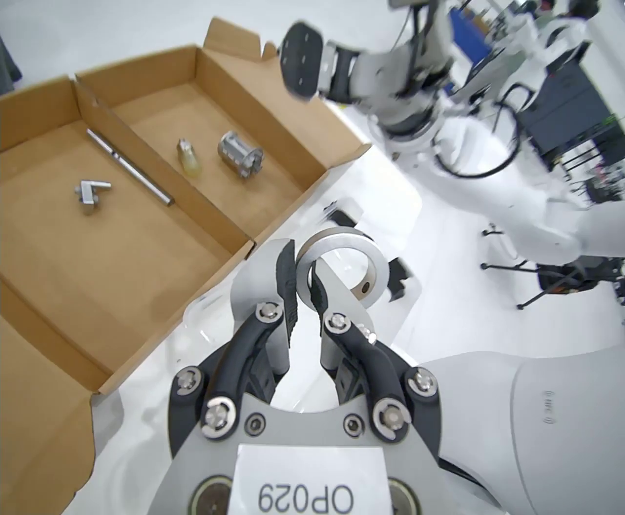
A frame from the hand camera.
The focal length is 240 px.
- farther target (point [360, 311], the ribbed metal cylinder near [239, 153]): The ribbed metal cylinder near [239, 153]
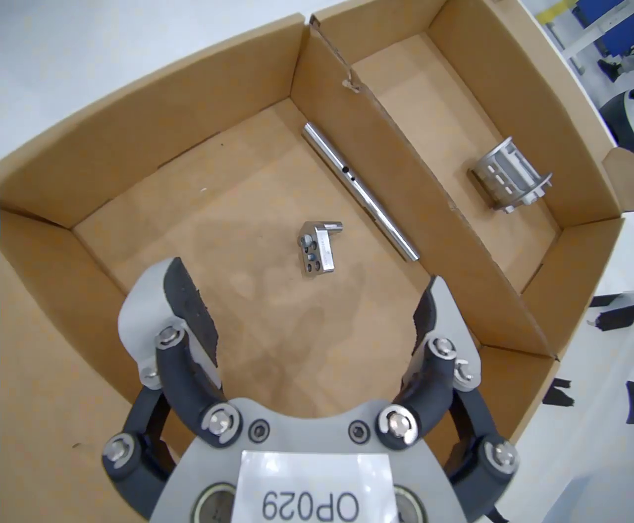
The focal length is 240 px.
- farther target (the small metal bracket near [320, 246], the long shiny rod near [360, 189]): The long shiny rod
